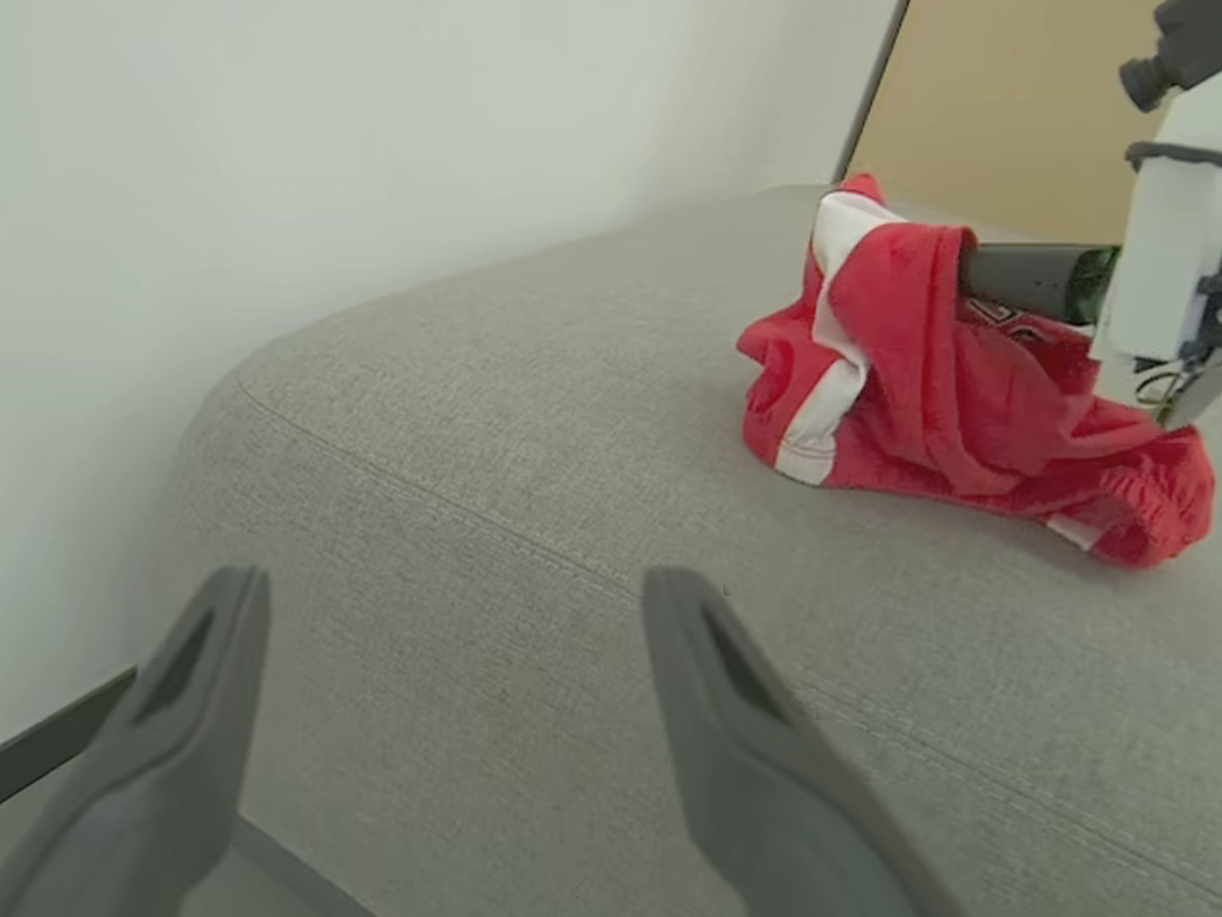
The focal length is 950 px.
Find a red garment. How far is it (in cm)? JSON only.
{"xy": [927, 397], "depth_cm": 33.2}
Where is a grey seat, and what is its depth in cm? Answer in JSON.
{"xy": [463, 455], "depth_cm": 39.1}
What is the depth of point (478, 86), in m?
0.672
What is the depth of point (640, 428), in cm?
40.4
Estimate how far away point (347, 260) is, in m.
0.637
